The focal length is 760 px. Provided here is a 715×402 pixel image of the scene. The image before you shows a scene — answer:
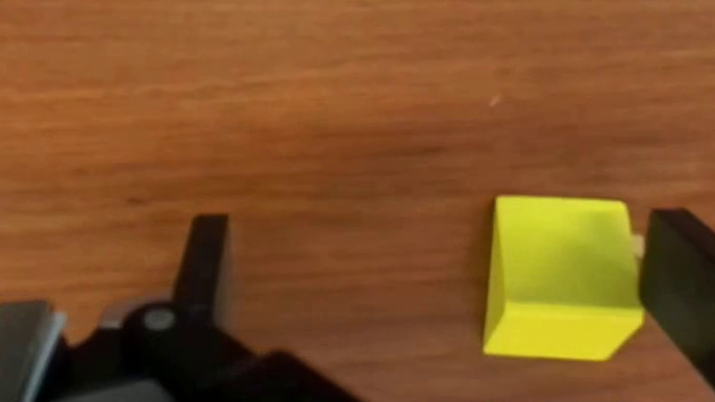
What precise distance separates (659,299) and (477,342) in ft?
0.17

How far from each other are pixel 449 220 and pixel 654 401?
0.230 ft

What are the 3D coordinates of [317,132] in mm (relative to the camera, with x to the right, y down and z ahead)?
(-10, -16, 178)

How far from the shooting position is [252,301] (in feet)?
0.62

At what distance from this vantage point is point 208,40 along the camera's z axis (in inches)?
6.80

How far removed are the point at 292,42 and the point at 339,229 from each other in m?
0.05

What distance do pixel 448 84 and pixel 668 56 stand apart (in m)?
0.05

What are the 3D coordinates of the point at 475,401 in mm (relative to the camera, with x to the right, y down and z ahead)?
(30, 51, 199)

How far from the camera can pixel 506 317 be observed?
167 mm

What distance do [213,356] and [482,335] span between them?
0.10 meters

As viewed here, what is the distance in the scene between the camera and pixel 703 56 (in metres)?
0.17

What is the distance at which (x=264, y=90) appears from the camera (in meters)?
0.18

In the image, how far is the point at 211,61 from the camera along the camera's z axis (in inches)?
6.85

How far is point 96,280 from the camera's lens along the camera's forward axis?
18.8 cm

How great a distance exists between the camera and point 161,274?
0.616 ft

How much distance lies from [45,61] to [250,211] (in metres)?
0.06

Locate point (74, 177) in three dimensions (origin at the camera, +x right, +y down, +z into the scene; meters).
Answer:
(-0.069, -0.006, 0.182)

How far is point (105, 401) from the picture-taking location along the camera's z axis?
10.2 cm
